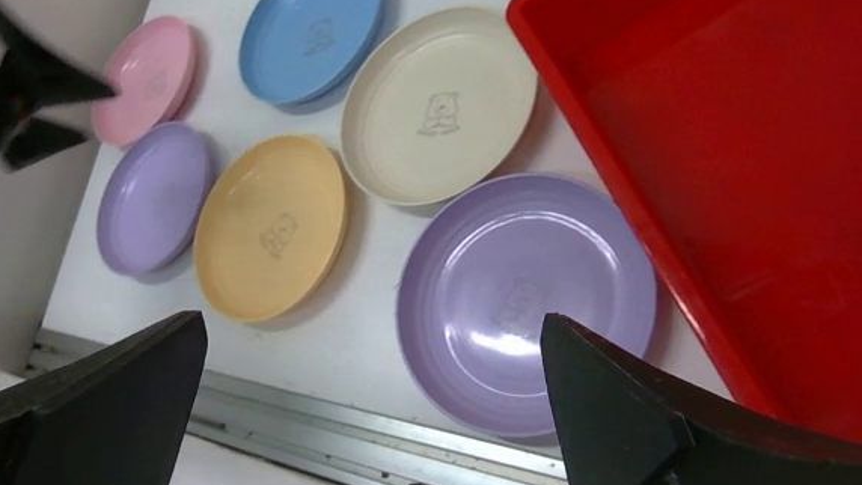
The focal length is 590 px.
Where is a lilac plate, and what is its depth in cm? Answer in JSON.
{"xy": [157, 190], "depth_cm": 73.9}
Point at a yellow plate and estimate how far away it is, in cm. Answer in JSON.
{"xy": [270, 228], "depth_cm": 61.8}
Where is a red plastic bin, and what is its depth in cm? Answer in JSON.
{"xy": [692, 42], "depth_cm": 44.5}
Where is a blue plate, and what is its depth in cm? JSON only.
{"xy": [311, 29], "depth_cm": 67.8}
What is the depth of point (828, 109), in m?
0.38
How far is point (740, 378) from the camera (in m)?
0.32
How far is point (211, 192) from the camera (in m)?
0.65
